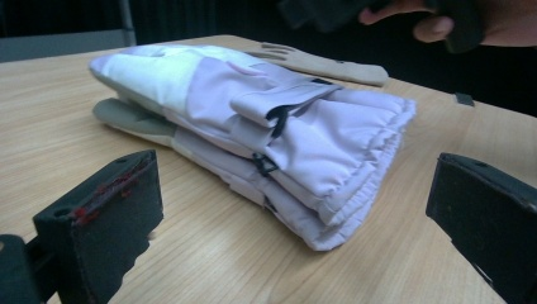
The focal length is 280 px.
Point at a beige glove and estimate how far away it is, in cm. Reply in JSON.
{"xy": [283, 55], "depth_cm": 46.3}
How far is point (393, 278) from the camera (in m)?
0.146
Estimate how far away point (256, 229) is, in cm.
16.6
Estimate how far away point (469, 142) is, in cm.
28.6
